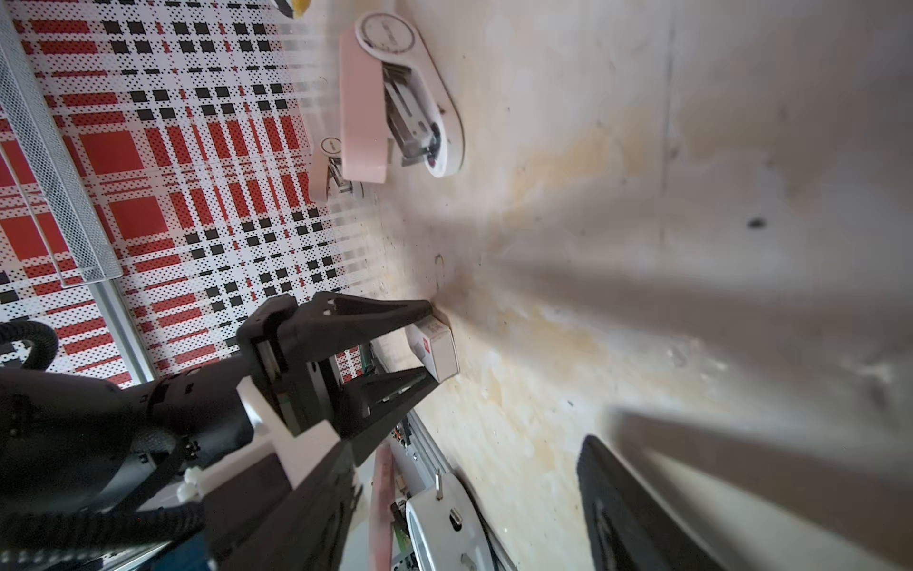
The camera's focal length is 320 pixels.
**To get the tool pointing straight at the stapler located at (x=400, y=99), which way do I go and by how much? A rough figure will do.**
Roughly 2 centimeters left and 9 centimeters up.

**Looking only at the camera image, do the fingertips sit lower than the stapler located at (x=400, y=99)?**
Yes.

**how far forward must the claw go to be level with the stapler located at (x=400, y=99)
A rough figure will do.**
About 8 centimeters.

